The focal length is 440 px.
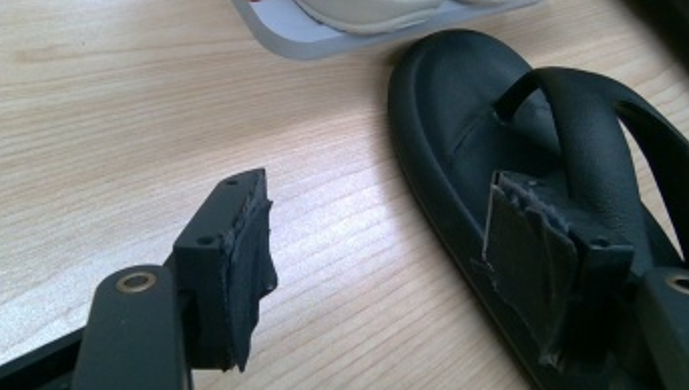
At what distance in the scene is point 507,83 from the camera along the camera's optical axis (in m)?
0.238

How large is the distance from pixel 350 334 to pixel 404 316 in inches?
0.98

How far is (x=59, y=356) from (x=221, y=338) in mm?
25

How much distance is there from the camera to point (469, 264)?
0.183m

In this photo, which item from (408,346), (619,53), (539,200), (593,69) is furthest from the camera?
(619,53)

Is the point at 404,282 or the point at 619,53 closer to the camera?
the point at 404,282

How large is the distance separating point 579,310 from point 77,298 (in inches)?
5.69

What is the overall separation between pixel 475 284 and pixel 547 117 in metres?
0.105

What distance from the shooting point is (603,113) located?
7.08 inches

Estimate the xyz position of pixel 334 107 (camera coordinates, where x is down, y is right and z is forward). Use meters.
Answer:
(-0.043, -0.005, 0.214)

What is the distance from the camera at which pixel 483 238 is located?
0.179 meters

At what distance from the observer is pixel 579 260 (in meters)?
0.075

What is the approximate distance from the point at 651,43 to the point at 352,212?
0.323 metres

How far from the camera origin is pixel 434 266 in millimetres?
192

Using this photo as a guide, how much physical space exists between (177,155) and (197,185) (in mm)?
16

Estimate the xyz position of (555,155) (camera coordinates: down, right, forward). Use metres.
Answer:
(-0.020, 0.110, 0.228)

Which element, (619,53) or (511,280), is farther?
(619,53)

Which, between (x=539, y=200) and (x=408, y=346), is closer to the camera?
(x=539, y=200)

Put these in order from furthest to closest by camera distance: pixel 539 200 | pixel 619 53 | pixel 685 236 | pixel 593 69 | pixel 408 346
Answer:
pixel 619 53, pixel 593 69, pixel 685 236, pixel 408 346, pixel 539 200

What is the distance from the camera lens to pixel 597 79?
0.195 meters

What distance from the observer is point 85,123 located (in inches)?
6.62

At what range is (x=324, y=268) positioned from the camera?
0.174 meters

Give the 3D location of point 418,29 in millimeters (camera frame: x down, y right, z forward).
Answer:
(-99, 44, 261)
